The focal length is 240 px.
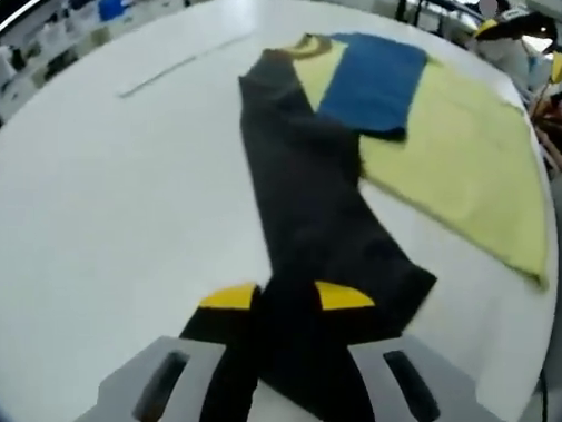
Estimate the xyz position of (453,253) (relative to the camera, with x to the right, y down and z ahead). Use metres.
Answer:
(0.119, 0.033, 0.131)

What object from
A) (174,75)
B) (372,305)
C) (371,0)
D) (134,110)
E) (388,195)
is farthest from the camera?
(371,0)

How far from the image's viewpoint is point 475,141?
0.616 feet

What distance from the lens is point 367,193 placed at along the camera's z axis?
0.525 feet

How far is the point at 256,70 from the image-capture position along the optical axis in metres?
0.26

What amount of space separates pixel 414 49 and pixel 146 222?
1.532ft

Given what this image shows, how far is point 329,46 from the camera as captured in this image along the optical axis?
0.998 feet

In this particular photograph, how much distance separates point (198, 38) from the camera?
0.37 m

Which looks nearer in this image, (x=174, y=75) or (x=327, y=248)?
(x=327, y=248)

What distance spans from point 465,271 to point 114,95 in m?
0.47

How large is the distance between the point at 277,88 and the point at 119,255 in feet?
0.70

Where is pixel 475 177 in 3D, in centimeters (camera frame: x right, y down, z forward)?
(18.0, -2.5, 16.2)

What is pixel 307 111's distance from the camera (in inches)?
7.89

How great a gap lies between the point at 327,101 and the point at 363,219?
0.13 meters

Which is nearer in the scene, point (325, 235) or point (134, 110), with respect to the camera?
point (325, 235)

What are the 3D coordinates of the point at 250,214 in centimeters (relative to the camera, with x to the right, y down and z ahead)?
(-2.0, 0.2, 15.4)

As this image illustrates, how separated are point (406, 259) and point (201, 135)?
192mm

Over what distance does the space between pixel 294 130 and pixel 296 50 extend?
0.661ft

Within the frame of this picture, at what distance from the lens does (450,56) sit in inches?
13.69

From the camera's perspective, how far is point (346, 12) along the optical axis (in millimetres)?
486

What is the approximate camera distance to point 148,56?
345 millimetres

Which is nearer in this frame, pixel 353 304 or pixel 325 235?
pixel 353 304

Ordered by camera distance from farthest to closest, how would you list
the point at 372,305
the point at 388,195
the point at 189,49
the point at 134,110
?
the point at 189,49 → the point at 134,110 → the point at 388,195 → the point at 372,305
